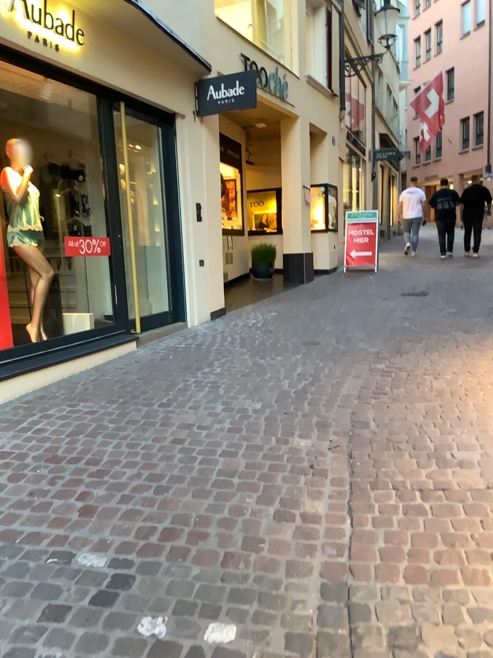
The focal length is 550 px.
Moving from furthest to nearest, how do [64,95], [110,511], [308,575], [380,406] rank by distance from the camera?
1. [64,95]
2. [380,406]
3. [110,511]
4. [308,575]

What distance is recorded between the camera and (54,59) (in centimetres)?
411

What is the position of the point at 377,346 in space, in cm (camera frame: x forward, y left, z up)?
(486, -117, -22)

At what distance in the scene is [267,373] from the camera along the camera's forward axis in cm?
426

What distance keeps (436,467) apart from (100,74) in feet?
13.4

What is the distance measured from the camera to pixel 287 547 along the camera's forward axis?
209cm

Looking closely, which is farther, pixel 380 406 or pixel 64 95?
pixel 64 95

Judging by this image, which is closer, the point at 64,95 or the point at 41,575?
the point at 41,575

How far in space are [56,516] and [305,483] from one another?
43.8 inches

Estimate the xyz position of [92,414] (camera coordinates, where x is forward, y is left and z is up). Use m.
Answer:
(3.46, 0.97, -0.58)

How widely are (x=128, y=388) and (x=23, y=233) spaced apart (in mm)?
1756

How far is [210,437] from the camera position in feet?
10.1

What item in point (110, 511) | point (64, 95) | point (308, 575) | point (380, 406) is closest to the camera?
point (308, 575)

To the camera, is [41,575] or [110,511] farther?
[110,511]

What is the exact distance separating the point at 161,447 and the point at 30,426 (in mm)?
890

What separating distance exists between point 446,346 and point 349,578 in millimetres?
3119

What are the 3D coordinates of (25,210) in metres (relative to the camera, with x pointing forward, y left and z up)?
(4.70, 1.89, 0.95)

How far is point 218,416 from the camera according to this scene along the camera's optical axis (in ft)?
11.1

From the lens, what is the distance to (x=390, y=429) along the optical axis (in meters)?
3.10

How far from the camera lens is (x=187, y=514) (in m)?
2.31

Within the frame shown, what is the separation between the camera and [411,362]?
4324 millimetres

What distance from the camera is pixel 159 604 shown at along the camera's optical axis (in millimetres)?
1787

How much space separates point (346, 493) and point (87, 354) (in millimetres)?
2814
